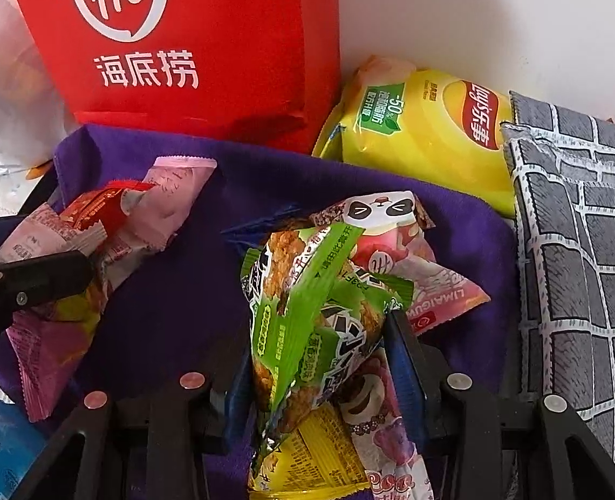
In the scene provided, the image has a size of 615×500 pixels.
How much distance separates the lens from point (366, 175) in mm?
188

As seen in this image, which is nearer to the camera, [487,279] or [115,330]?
[487,279]

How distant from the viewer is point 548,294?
12.2cm

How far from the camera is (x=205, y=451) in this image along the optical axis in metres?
0.068

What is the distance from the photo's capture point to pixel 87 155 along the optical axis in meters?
0.231

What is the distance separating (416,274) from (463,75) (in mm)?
198

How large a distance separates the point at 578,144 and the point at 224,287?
10.14 inches

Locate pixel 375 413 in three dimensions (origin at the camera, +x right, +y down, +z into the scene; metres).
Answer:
(0.025, 0.063, 0.115)

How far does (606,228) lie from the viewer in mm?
159

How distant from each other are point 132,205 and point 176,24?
10.6cm

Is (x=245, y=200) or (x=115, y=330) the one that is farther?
(x=245, y=200)

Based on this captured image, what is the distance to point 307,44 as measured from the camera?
14.3cm

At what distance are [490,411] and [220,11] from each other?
0.614 feet

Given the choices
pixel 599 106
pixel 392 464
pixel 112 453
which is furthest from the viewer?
pixel 599 106

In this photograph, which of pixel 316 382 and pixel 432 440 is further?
pixel 316 382

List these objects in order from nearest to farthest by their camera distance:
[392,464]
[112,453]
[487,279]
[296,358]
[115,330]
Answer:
[112,453] < [296,358] < [392,464] < [487,279] < [115,330]

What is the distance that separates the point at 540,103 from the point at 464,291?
0.166 m

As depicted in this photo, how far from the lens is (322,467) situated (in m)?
0.112

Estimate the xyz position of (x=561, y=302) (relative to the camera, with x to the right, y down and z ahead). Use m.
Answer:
(0.115, 0.026, 0.118)

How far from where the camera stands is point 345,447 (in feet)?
0.372

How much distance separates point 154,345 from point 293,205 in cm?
12.0

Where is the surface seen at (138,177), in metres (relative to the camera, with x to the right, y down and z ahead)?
(-0.133, -0.055, 0.233)

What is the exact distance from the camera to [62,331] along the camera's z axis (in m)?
0.139
